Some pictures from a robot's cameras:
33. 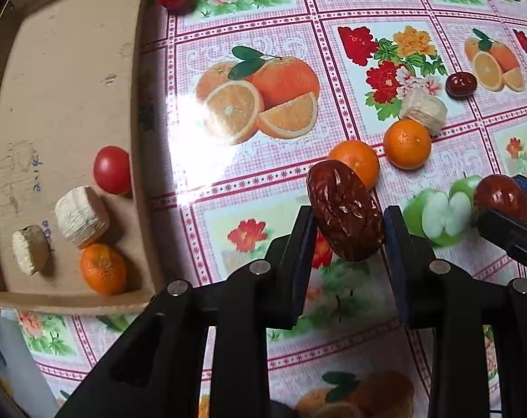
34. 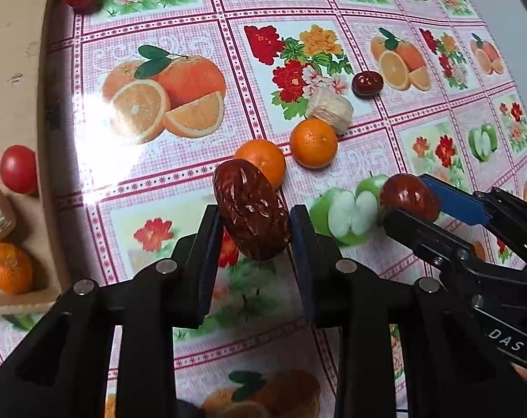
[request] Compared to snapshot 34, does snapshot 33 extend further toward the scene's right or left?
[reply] left
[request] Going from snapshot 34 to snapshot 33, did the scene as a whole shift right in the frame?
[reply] yes
